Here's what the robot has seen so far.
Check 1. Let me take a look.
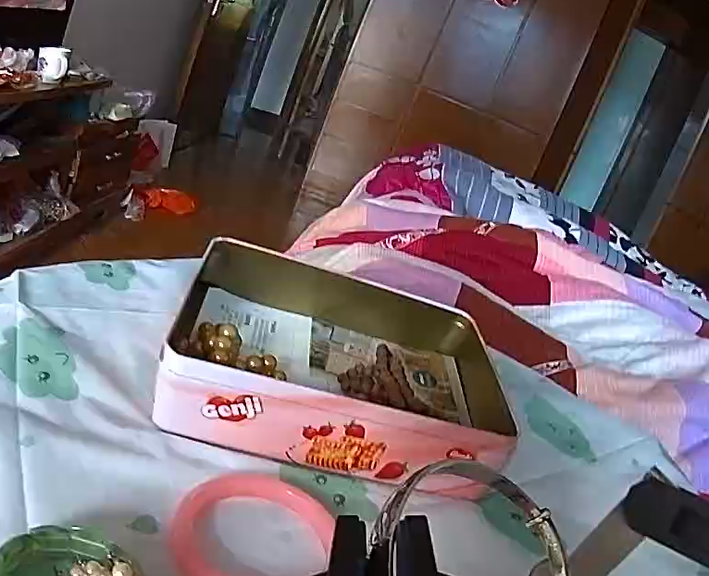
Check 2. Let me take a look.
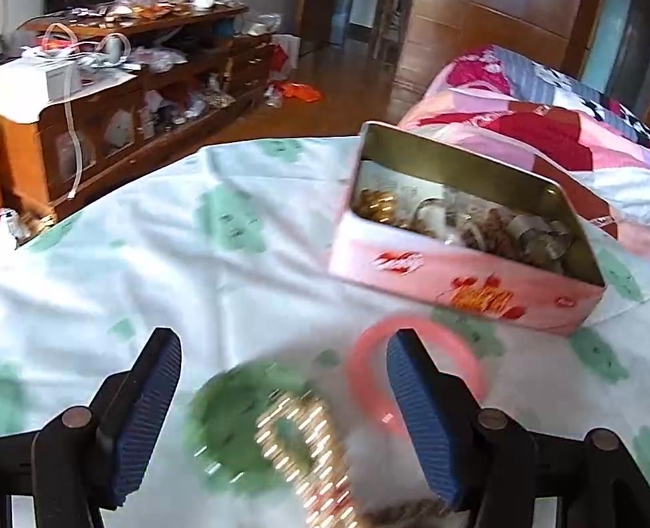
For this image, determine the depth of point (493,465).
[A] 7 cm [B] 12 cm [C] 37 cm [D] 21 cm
[A]
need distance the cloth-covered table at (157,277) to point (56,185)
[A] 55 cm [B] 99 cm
[B]
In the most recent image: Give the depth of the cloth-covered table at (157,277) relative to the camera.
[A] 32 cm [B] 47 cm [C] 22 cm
[C]
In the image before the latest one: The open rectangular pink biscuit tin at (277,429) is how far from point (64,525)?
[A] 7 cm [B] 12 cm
[B]
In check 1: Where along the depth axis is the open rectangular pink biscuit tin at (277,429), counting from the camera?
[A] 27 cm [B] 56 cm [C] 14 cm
[A]
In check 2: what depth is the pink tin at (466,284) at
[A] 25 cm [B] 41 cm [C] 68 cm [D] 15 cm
[A]
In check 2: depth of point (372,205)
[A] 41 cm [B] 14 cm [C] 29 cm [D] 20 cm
[C]
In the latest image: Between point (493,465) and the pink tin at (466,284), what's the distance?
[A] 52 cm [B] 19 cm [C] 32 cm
[B]
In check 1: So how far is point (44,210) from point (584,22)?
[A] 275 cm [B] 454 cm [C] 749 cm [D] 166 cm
[A]
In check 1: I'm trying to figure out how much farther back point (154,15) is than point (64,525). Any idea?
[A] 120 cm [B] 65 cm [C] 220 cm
[C]
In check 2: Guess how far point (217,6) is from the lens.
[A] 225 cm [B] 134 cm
[B]
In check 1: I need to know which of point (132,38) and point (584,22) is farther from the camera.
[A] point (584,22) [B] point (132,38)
[A]
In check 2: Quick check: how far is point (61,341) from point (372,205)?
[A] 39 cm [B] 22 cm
[B]
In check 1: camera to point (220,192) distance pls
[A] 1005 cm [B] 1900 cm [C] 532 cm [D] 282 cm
[D]
